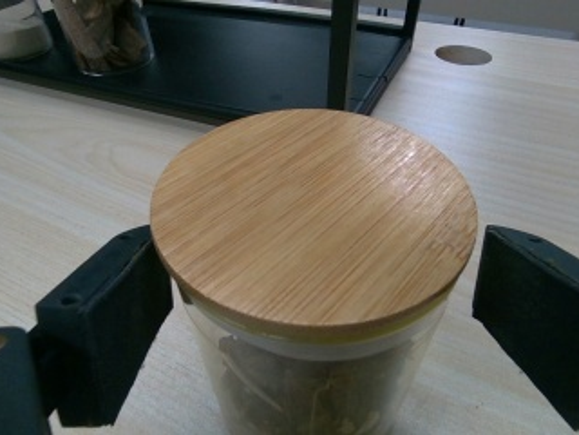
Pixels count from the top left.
- straight-line distance the spot at pixel (317,236) to the table at (550,156): 231 mm
- the spot at pixel (40,111) vs the spot at pixel (245,229) nearer: the spot at pixel (245,229)
- camera depth of the table at (550,156): 240 mm
